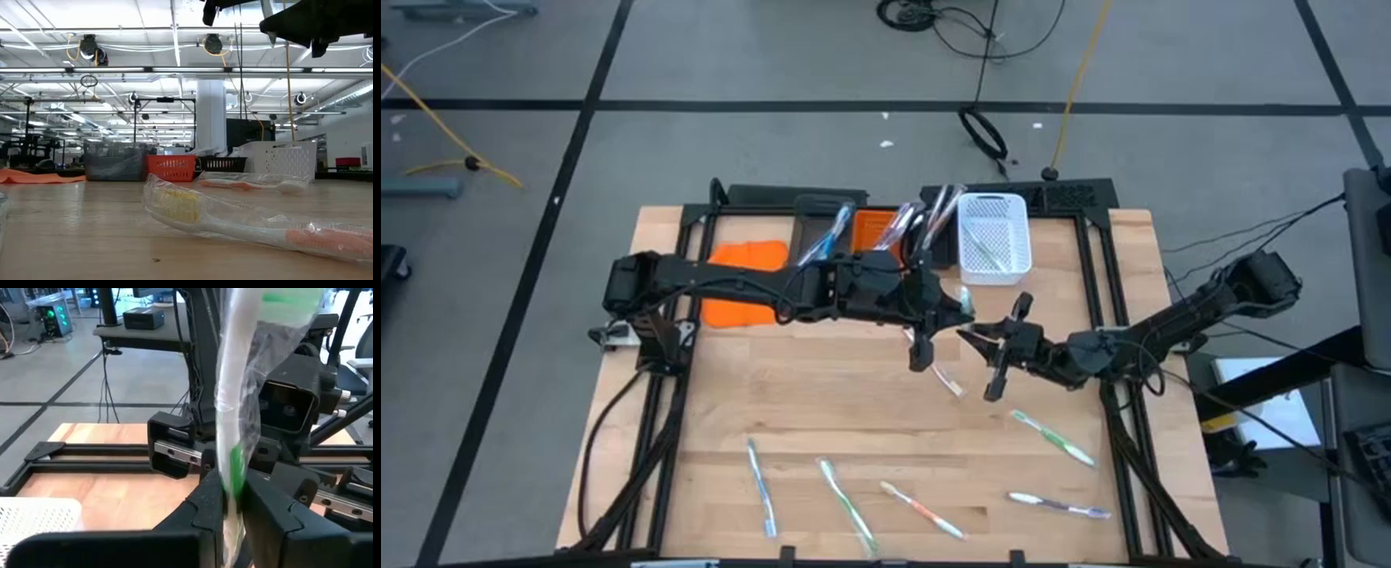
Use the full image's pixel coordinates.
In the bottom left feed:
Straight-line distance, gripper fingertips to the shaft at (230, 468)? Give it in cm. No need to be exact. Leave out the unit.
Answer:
2
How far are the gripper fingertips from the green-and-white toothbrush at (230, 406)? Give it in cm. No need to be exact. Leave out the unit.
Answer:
4
